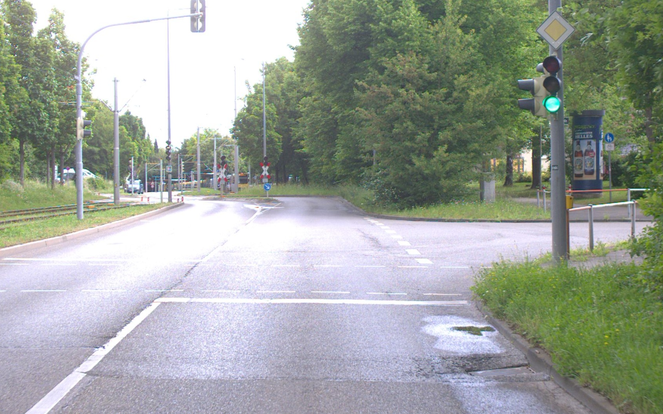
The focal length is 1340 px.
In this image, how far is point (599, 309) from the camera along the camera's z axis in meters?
12.0

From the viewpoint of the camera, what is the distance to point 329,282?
61.8 ft

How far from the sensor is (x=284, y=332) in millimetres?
12750

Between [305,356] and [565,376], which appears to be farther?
[305,356]

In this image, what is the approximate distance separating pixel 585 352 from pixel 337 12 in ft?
165

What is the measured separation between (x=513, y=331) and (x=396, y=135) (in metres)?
42.0

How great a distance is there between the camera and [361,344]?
11933 mm

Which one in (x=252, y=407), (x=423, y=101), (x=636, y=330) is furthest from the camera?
(x=423, y=101)

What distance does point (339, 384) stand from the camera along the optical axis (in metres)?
9.86

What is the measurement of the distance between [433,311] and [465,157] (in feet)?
123

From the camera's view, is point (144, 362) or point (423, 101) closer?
point (144, 362)

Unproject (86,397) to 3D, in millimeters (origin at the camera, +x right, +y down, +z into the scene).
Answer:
(-1667, 1286, 9121)

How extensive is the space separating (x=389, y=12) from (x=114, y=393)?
151 ft

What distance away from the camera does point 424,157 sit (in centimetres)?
5278

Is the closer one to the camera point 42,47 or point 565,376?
point 565,376

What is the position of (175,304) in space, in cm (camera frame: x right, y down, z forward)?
(-178, 110, 1534)

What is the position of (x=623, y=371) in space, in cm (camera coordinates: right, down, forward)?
(191, 107, 883)

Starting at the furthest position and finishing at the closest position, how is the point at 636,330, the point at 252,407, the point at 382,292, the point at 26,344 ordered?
the point at 382,292, the point at 26,344, the point at 636,330, the point at 252,407

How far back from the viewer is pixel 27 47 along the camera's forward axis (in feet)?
248

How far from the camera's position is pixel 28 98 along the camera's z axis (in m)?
66.7

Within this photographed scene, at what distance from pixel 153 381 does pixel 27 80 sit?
5895 centimetres

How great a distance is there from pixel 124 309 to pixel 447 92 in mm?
39831

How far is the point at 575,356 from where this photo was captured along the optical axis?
9670 millimetres
